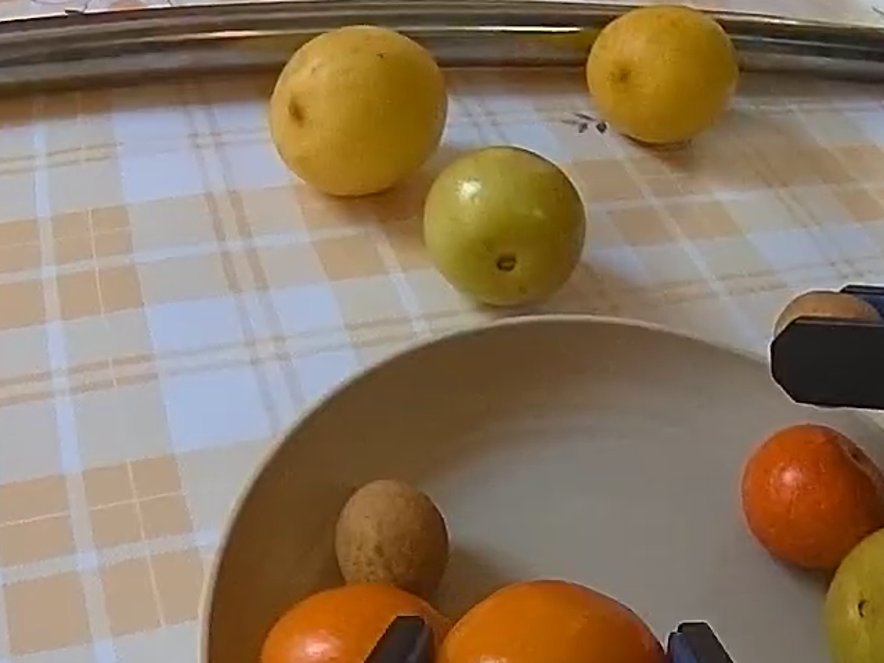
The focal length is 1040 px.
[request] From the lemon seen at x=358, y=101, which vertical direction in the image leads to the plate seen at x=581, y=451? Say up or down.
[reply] Down
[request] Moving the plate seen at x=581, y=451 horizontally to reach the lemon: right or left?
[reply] Left
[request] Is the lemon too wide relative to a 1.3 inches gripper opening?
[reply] Yep
